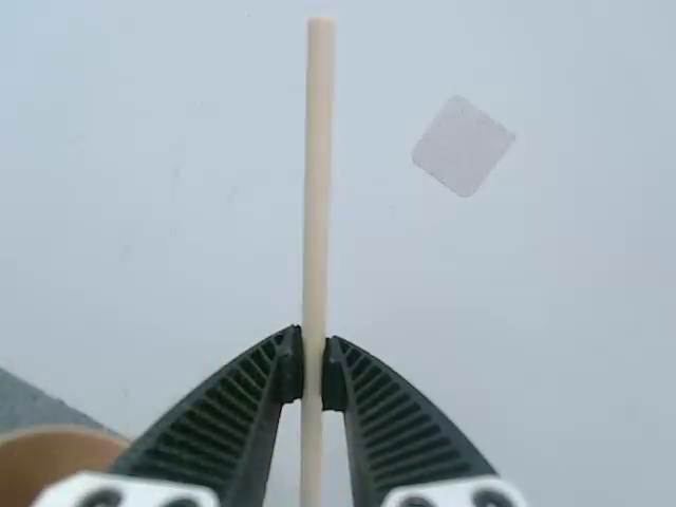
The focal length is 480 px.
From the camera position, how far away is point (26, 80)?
0.359 metres

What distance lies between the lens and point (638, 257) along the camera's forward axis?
1.225 feet

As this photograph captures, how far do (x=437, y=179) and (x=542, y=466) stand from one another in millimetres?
257

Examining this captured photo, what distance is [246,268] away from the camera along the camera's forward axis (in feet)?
1.246

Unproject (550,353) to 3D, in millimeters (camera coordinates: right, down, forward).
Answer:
(174, 82, 386)

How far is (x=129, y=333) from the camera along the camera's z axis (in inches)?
15.53

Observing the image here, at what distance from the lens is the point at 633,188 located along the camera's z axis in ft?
1.192

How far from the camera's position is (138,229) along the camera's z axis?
1.246ft

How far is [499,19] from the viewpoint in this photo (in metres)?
0.342

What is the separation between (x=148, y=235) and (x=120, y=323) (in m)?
0.078

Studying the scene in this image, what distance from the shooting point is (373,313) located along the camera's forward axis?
38.2 cm

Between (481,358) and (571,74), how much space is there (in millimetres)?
225

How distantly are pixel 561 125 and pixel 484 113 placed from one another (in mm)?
57

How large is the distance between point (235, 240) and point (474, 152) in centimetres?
19.6

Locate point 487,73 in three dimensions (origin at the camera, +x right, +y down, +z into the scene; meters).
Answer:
(0.112, -0.129, 0.349)

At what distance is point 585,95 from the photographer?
35.0 centimetres

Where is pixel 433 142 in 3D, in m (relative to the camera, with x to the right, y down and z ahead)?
(0.076, -0.082, 0.360)

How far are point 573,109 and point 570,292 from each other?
0.139 metres
